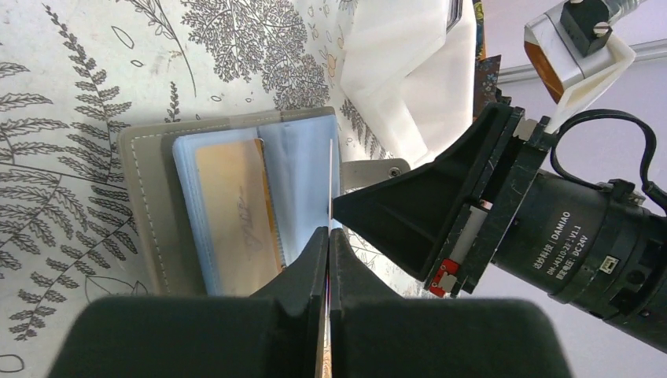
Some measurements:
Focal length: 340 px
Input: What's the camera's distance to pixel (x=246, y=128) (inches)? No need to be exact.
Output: I'd say 6in.
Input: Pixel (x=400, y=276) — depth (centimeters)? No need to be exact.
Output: Close to 37cm.
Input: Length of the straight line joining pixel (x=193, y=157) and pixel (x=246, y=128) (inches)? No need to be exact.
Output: Best guess: 2in.
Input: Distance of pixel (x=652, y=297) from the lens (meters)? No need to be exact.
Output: 0.14m.
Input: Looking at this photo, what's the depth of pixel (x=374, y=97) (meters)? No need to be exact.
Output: Around 0.23m.
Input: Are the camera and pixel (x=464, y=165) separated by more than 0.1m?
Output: yep
